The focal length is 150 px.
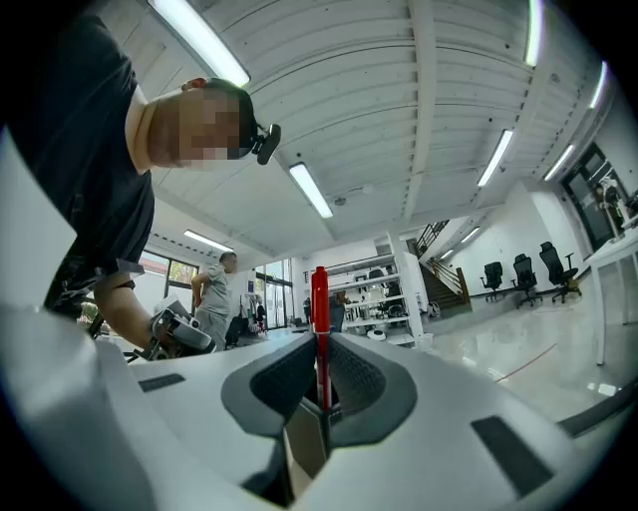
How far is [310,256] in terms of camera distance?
747.7 cm

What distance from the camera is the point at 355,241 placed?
151.83 inches

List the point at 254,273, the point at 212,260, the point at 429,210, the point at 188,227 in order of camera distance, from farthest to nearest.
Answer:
1. the point at 254,273
2. the point at 212,260
3. the point at 429,210
4. the point at 188,227

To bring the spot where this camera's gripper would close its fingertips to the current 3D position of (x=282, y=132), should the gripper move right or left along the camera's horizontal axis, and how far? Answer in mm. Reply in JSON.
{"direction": "left", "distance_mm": 434}

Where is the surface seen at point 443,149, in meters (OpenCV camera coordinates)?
(1.922, -1.704, 1.658)

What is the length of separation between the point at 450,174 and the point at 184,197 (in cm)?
479.9

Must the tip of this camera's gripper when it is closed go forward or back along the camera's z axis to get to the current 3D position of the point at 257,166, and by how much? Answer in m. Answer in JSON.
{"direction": "forward", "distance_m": 1.731}

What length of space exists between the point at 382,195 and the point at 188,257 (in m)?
5.29

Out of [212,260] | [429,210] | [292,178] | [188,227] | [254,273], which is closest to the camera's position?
[292,178]

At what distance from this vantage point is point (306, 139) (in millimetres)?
1587

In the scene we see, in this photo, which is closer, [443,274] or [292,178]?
[292,178]

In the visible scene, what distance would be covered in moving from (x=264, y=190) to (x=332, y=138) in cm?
131.4

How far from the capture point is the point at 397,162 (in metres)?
1.98

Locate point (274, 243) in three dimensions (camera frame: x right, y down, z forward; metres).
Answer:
(-1.232, -0.414, 3.999)

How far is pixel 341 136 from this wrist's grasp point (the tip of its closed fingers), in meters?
2.19

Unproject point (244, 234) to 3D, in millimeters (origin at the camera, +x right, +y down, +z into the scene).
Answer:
(-1801, -580, 3379)

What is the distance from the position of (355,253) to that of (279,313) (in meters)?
4.77

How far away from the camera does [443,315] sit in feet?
10.75

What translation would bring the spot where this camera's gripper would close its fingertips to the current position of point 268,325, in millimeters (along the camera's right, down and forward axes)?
(-2212, 2871, 5940)

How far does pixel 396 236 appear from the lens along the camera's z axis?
3.41 meters

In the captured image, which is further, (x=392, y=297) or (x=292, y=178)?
(x=392, y=297)

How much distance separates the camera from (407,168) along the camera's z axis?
81.87 inches

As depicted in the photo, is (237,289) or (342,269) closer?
(342,269)

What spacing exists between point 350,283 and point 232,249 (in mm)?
2895

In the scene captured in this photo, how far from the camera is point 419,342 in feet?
6.84

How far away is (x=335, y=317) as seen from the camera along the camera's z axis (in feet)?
6.28

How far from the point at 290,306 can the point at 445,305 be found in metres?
6.51
